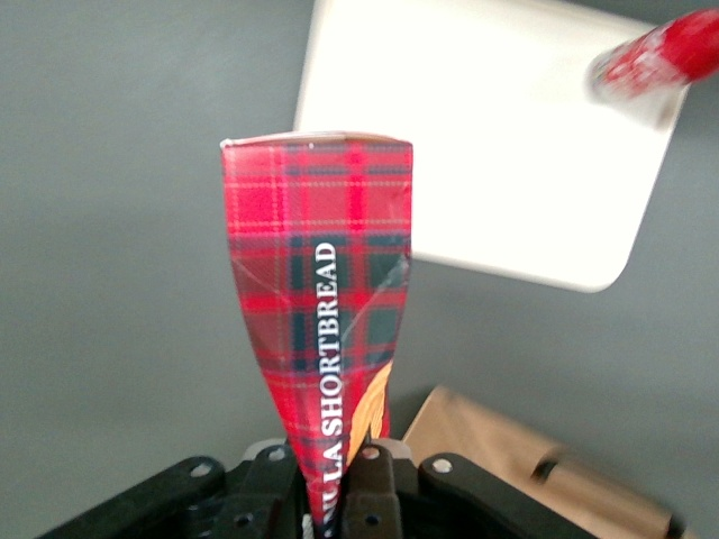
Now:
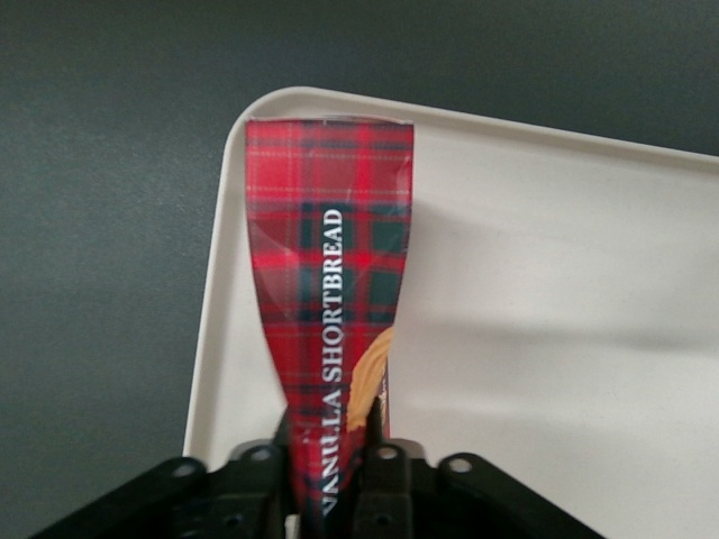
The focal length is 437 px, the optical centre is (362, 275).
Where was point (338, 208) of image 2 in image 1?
moved
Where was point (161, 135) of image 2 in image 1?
out of view
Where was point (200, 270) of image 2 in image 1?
[302, 47]
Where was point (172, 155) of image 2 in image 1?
out of view
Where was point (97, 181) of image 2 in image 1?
out of view
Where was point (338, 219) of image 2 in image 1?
moved
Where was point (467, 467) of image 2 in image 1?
on the gripper
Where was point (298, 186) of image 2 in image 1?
moved
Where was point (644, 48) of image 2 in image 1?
out of view
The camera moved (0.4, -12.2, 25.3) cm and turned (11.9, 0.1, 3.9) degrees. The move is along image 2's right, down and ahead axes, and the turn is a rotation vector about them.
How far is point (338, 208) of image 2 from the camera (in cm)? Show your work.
In image 1: it moved, so can't triangulate
Estimated depth ≈ 10.3 cm
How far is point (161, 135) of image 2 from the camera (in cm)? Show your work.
In image 1: out of view, so can't triangulate
Estimated depth ≈ 19.7 cm
